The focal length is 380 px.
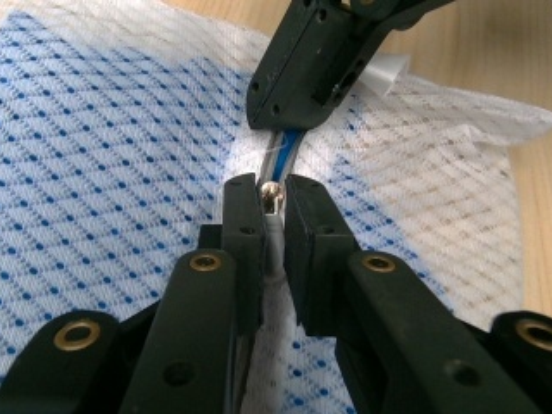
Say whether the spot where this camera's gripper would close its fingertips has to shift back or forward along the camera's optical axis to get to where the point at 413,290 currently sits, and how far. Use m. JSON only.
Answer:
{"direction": "back", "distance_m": 0.050}

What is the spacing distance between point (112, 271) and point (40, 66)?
75 millimetres

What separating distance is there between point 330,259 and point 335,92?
0.184ft

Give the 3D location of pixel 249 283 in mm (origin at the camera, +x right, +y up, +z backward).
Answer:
(-5, -15, -72)

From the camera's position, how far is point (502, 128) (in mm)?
138

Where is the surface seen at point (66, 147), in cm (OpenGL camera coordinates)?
(-6.4, 1.8, -11.0)

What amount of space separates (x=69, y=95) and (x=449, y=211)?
0.130 meters

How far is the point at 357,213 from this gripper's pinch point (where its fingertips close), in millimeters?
27

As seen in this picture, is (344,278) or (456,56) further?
(456,56)

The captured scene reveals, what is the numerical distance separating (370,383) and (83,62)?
12.7cm

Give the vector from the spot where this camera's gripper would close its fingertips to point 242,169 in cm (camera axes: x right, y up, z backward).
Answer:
(-1.1, 1.9, -0.5)

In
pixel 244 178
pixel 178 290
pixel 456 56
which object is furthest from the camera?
pixel 456 56

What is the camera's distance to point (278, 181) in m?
0.110

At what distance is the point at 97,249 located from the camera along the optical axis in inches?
3.99

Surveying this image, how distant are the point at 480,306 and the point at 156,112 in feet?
0.389

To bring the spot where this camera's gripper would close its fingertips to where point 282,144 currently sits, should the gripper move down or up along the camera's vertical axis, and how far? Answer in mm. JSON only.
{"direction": "up", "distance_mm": 28}

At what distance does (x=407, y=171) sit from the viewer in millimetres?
129

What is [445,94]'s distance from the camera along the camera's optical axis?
0.436 ft

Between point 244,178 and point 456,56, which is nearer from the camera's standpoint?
point 244,178

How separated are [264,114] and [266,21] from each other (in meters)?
0.056

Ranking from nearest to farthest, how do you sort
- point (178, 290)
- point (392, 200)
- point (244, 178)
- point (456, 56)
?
point (178, 290), point (244, 178), point (392, 200), point (456, 56)

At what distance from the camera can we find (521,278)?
0.126 meters

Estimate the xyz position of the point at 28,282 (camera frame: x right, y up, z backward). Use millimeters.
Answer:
(-66, -20, -95)

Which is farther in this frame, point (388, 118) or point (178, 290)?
point (388, 118)

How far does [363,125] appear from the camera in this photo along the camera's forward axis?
0.131 meters

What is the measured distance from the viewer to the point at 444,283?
11.9 centimetres

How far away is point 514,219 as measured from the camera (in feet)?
0.437
